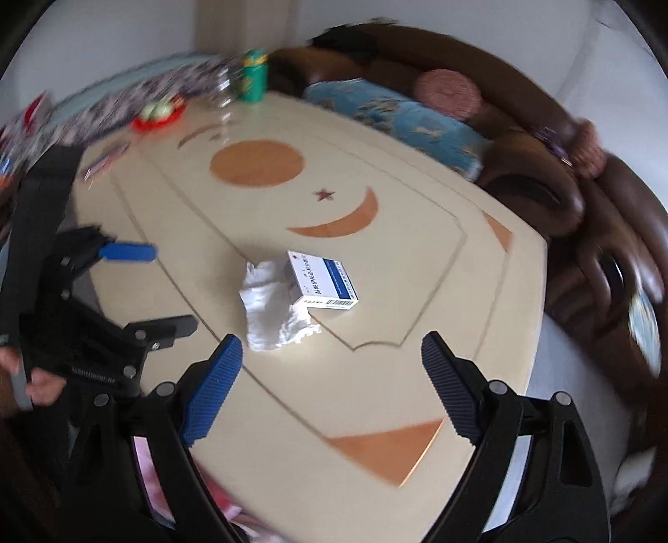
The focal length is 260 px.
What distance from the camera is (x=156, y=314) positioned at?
26.1 cm

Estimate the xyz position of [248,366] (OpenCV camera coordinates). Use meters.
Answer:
(-0.092, 0.105, 0.251)

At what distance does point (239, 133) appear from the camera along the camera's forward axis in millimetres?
555

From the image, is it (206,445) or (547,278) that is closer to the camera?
(206,445)

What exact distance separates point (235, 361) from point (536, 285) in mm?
540

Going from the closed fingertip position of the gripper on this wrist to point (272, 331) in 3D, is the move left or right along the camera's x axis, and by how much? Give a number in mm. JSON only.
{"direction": "left", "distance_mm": 64}

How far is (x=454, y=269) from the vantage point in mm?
384

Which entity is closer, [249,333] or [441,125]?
[249,333]

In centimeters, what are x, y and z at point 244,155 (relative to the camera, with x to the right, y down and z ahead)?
(-19.3, -24.3, 49.0)

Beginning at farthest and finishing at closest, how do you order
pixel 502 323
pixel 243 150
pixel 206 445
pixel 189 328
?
1. pixel 243 150
2. pixel 502 323
3. pixel 206 445
4. pixel 189 328

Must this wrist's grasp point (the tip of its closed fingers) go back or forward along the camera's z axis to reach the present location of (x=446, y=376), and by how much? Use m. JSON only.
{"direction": "back", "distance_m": 0.043}

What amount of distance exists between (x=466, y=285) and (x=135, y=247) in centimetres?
43.3

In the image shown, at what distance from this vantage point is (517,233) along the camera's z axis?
494mm

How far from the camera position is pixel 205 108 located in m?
0.664

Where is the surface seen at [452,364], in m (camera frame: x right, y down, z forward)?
(0.044, 0.036, 0.084)

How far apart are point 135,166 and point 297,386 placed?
59.2 centimetres

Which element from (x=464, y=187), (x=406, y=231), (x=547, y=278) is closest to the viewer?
(x=406, y=231)

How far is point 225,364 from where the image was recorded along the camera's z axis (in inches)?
3.66

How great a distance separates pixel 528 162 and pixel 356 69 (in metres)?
1.186

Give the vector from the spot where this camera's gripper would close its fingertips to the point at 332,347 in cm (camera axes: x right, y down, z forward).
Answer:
(-0.4, 5.2, 15.1)

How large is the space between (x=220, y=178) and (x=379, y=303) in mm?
365

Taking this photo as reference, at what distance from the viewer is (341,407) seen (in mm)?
240

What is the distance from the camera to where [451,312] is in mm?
333

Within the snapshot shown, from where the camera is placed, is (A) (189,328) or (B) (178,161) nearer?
(A) (189,328)

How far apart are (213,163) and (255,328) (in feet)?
1.260

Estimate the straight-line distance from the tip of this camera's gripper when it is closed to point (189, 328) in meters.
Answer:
0.103

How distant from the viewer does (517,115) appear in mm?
950
